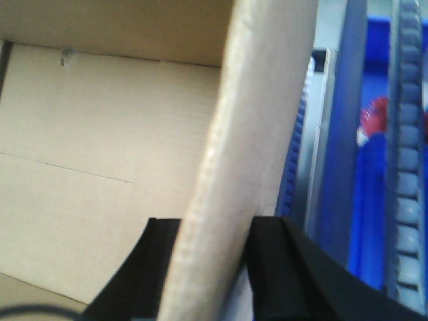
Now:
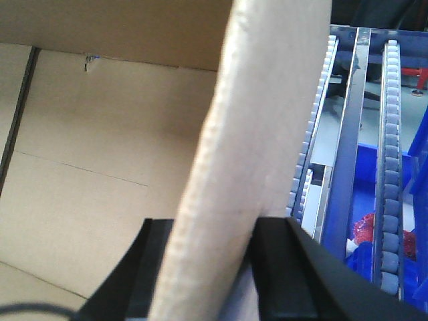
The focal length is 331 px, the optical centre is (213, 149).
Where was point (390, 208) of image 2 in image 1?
[410, 95]
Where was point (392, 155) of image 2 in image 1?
[411, 28]
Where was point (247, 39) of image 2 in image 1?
moved
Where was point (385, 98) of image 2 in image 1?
out of view
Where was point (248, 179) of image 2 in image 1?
moved
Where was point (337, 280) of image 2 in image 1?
on the gripper
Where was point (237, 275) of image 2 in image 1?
on the gripper
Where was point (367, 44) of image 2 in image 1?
out of view
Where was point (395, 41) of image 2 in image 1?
out of view
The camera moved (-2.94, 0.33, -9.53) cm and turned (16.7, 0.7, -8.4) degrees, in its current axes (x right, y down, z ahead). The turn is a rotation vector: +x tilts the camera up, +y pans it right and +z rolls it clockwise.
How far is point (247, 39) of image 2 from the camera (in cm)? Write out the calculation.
Match in image 1: it moved, so can't triangulate
Depth by eye ≈ 7.2 cm
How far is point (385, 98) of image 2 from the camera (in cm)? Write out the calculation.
Match in image 1: out of view, so can't triangulate
Depth by eye ≈ 80.7 cm
